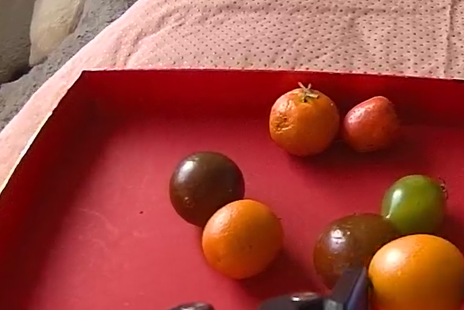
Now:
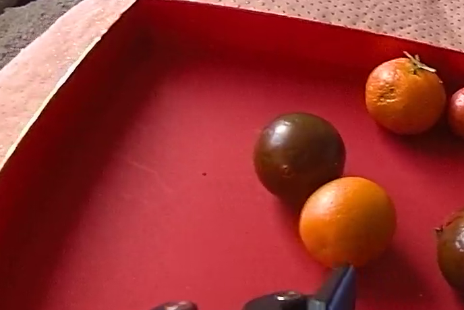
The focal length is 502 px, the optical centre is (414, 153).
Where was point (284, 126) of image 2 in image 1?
[188, 165]
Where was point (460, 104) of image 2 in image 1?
[351, 121]
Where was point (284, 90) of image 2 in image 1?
[209, 132]
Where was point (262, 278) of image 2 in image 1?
[185, 294]
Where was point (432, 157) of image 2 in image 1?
[332, 173]
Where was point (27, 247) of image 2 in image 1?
[11, 286]
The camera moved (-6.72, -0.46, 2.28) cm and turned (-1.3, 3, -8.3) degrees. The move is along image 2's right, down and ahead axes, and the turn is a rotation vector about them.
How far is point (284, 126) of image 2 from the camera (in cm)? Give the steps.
Same point in image 1: (188, 165)
Lens distortion: too large to triangulate
Depth ≈ 19.0 cm
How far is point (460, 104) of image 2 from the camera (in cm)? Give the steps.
Same point in image 1: (351, 121)
Lens distortion: small
Corrected for the turn = (351, 121) rotated by (1.3, -3, 8.3) degrees = (330, 99)
Disparity in x = 330 - 460 = -130 px
Pixels from centre = 330 - 414 = -84 px
Depth = (focal length * move right - pixels from centre * move ahead) / disparity = (502 * (-6.72) - (-84) * 2.28) / (-130) = (-3373.44 - (-191.52)) / (-130) = -3181.92 / (-130) = 24.5 cm
